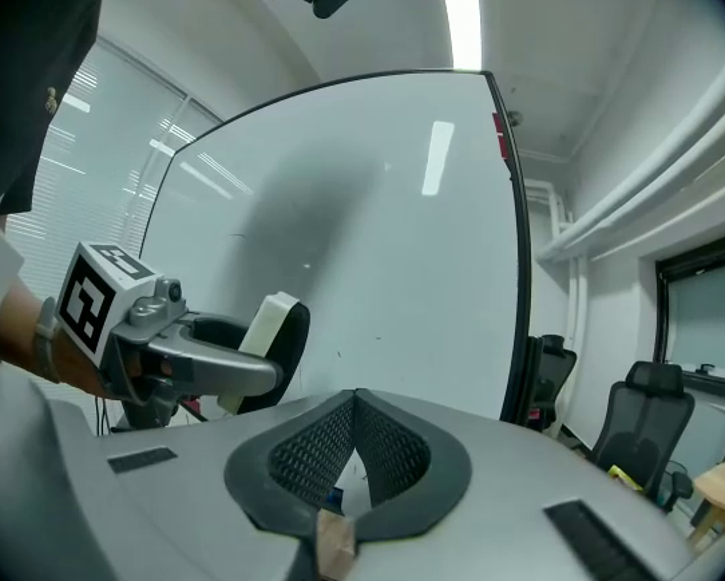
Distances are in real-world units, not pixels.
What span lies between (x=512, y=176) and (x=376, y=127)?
0.882ft

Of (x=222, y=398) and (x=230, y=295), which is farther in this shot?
(x=230, y=295)

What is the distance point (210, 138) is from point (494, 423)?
3.161ft

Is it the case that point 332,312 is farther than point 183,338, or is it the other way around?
point 332,312

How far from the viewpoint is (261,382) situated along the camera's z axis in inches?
5.14

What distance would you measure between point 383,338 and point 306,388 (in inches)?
6.40

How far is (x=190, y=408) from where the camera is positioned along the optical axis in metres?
0.412

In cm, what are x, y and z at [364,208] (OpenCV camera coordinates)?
(0.3, -13.8, 32.5)

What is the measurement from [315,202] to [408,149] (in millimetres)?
197

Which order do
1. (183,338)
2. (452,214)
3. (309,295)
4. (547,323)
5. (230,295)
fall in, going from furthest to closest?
1. (547,323)
2. (230,295)
3. (309,295)
4. (452,214)
5. (183,338)

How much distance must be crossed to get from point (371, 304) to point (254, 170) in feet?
1.416

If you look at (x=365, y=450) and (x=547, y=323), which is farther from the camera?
(x=547, y=323)

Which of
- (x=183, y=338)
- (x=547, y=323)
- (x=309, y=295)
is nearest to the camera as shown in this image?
(x=183, y=338)

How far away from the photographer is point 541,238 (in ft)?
5.660

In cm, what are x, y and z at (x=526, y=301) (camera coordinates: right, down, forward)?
(22.9, 1.7, 23.8)

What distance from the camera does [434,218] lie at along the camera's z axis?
0.291 metres

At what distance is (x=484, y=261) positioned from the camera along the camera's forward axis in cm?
26.4

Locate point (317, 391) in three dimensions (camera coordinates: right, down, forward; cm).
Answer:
(-7.5, 17.1, 31.8)

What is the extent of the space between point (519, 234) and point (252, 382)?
36.4 centimetres

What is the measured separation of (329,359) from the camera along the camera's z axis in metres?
0.317

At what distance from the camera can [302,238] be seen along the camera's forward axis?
35.2 centimetres

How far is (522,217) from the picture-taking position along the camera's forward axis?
0.249 metres

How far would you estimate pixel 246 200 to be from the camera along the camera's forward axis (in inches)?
16.11
